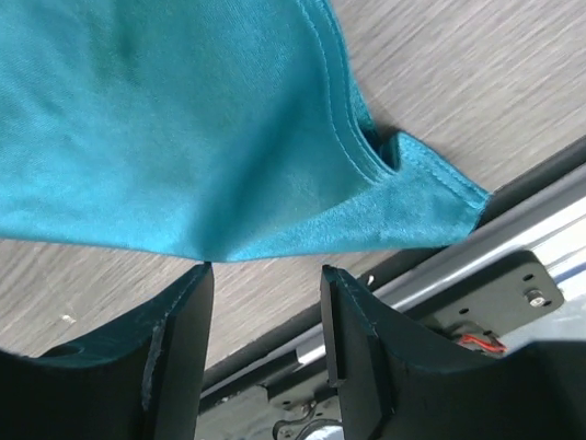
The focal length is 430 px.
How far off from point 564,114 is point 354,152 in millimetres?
97

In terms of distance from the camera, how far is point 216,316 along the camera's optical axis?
9.31 inches

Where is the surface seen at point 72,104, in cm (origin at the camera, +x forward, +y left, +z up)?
(13.8, 7.2, 3.8)

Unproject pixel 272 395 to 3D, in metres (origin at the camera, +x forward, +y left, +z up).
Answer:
(0.306, 0.015, -0.127)

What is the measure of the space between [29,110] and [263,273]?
0.125 meters

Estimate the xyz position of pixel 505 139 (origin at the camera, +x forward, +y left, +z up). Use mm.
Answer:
(185, -90, 34)

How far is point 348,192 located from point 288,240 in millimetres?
32

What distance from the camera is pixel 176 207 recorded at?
17.4 centimetres

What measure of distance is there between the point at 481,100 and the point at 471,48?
0.023m

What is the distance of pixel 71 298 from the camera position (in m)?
0.206

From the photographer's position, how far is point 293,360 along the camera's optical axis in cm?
29.1

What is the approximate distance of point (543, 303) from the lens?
272 mm

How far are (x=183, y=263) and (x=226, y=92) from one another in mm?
92

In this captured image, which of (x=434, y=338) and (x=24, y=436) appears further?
(x=434, y=338)

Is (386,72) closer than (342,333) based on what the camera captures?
No

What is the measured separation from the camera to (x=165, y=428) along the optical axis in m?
0.086

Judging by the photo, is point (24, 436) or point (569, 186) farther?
point (569, 186)

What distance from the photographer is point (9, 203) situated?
0.158m

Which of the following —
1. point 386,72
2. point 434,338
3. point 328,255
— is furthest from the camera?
point 328,255

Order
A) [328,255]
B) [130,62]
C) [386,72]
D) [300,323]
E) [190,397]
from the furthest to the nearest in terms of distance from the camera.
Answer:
1. [300,323]
2. [328,255]
3. [386,72]
4. [130,62]
5. [190,397]

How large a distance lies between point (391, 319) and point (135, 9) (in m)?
0.109

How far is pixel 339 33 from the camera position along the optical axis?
0.450 feet

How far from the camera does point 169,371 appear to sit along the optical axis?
0.287ft
